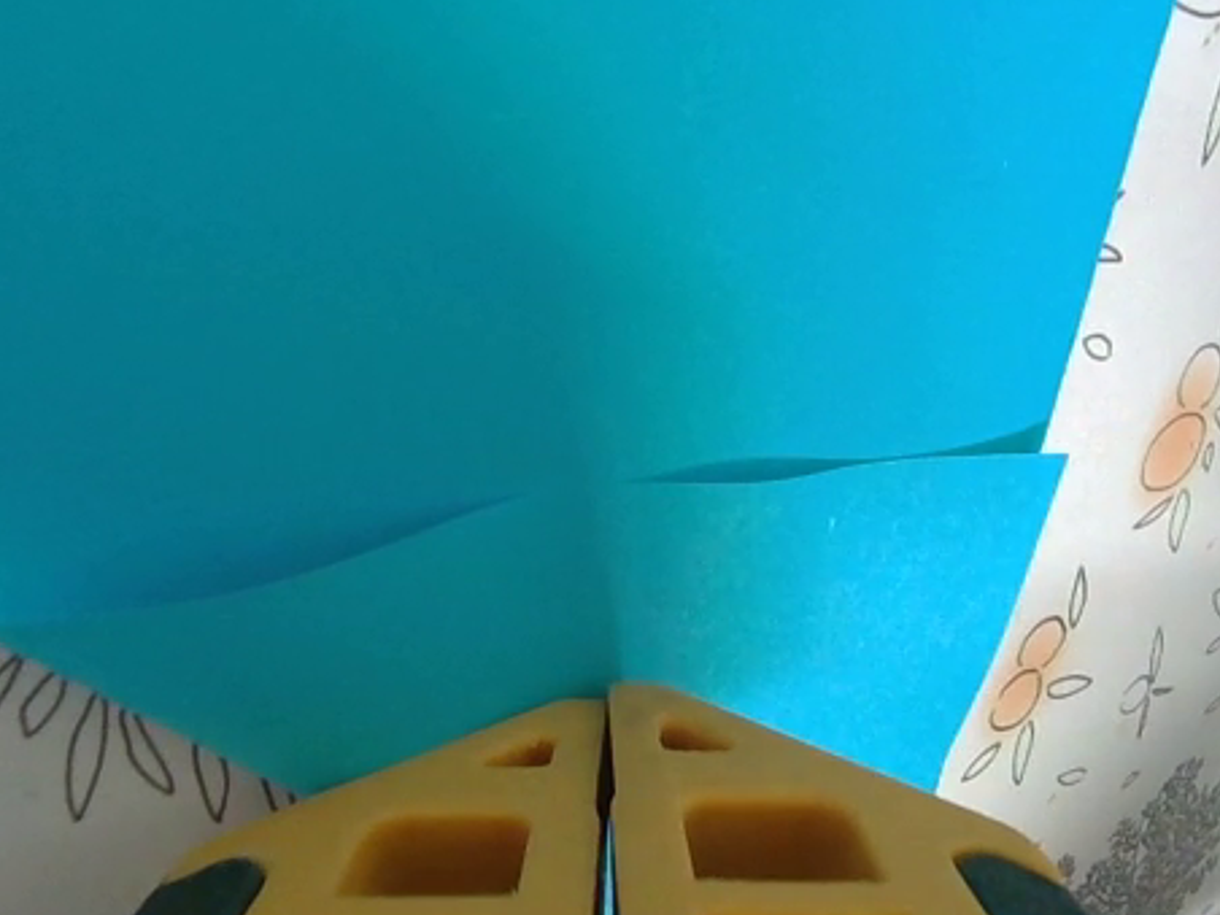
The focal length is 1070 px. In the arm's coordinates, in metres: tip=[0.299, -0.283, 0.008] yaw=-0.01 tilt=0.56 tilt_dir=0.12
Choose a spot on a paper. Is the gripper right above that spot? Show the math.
Paper: pixel (514, 157)
Spot straight below the gripper: (603, 741)
Offset right in the image: about -0.007 m
Offset up in the image: about 0.053 m
Image right, in the arm's axes = (cos(yaw), sin(yaw)) = (cos(-0.01), sin(-0.01)) = (1.000, -0.010)
Image up, in the arm's axes = (-sin(yaw), cos(yaw)) = (0.010, 1.000)
Move = offset right * image right + offset up * image up = -0.007 * (1.000, -0.010) + 0.053 * (0.010, 1.000) = (-0.006, 0.053) m
Target = tip + move = (0.299, -0.283) + (-0.006, 0.053) = (0.293, -0.230) m
Distance to move = sqrt((-0.006)^2 + 0.053^2) = 0.053 m
Lined up (within 0.02 m)? 0.053 >= 0.02, so no
